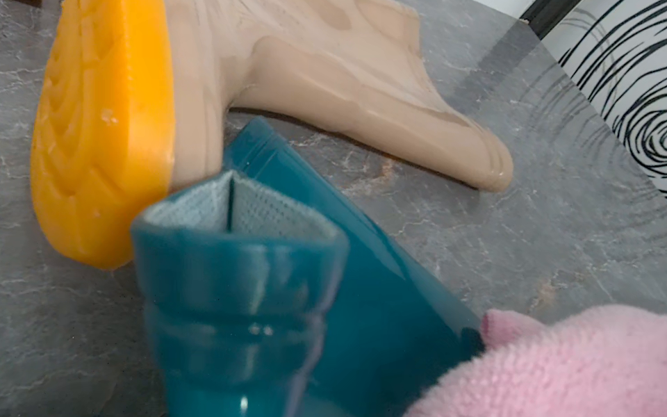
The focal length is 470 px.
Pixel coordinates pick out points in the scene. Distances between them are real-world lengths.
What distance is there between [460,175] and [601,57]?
42.8 centimetres

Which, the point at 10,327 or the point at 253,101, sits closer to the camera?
the point at 10,327

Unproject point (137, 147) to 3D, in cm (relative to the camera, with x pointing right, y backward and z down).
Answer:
(-4.5, -10.1, -1.3)

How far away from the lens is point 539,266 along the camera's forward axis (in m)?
0.324

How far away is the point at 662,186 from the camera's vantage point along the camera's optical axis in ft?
1.914

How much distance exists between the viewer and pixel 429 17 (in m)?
0.492

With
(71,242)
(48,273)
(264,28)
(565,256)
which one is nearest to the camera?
(71,242)

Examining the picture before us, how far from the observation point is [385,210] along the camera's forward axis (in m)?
0.270

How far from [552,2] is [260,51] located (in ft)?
1.879

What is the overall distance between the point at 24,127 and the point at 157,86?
10.5 centimetres

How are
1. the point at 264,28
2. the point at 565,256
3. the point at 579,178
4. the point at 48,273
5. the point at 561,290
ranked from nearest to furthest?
the point at 48,273 < the point at 264,28 < the point at 561,290 < the point at 565,256 < the point at 579,178

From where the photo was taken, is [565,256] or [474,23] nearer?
[565,256]

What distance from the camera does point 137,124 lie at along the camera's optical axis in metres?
0.101

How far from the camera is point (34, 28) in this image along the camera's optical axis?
0.654 feet

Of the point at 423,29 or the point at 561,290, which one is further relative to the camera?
the point at 423,29

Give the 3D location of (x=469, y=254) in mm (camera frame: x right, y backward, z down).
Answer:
(72, -290, 25)

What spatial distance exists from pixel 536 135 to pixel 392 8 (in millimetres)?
166

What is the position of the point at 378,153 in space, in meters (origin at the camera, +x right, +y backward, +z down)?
(0.024, -0.298, -0.031)

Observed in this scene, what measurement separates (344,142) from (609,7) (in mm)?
510

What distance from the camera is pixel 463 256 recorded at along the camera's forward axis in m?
0.287

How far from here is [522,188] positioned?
37.5cm

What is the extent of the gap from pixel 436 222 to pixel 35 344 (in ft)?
0.729

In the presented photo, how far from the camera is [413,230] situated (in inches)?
10.78
